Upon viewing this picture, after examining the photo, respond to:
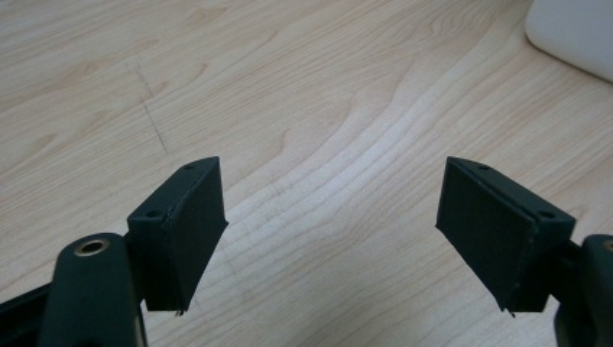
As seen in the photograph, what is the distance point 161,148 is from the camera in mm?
202

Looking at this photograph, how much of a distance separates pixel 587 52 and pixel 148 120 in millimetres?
289

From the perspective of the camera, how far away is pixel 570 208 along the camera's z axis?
0.160 meters

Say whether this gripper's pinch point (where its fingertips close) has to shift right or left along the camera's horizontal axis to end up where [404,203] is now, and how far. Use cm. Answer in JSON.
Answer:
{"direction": "right", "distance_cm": 4.3}

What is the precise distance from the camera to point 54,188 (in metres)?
0.192

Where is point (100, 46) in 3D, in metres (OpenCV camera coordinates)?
(-0.177, -0.109, 0.267)

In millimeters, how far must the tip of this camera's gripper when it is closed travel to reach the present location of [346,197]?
61

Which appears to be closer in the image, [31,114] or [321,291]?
[321,291]

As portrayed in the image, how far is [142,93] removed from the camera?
0.231 metres

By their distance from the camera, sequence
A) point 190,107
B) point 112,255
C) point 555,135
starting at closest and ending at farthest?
1. point 112,255
2. point 555,135
3. point 190,107

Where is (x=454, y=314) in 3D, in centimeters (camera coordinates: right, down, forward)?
(6.6, 6.3, 13.9)

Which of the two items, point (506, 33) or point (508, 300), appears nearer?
point (508, 300)

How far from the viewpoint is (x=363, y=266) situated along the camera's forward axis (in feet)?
0.502

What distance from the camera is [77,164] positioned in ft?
0.659

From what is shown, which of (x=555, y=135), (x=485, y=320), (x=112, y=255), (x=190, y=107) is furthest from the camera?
(x=190, y=107)

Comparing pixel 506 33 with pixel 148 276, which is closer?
pixel 148 276

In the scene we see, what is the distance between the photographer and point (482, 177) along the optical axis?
3.36 inches

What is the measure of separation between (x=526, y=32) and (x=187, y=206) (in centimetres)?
25.7

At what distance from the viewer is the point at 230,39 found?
25.7 centimetres

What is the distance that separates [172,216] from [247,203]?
0.105m

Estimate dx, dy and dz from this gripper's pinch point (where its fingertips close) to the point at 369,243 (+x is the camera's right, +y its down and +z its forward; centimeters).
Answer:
(2.2, 2.8, 4.5)

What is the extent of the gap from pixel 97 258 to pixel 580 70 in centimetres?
28.1

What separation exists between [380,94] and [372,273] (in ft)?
0.391

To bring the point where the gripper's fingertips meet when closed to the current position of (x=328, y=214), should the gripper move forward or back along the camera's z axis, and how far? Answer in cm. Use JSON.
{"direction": "forward", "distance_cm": 5.5}

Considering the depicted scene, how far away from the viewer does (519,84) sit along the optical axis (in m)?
0.205

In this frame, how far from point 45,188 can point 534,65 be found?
32.9 centimetres

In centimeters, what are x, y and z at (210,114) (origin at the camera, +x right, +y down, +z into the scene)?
(-6.6, -4.0, 21.4)
